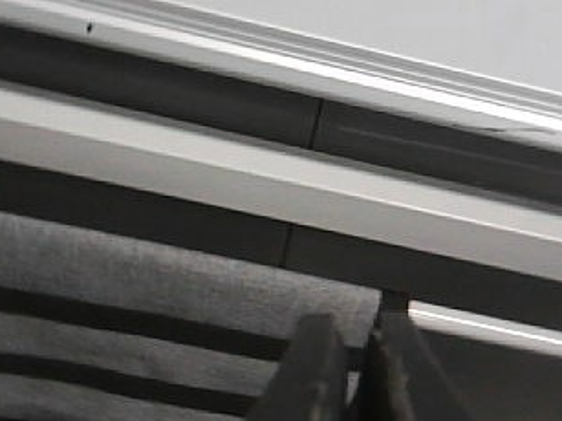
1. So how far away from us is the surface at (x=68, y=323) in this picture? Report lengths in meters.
0.370
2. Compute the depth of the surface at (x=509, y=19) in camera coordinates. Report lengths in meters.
0.262
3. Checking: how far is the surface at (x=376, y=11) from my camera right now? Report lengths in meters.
0.267
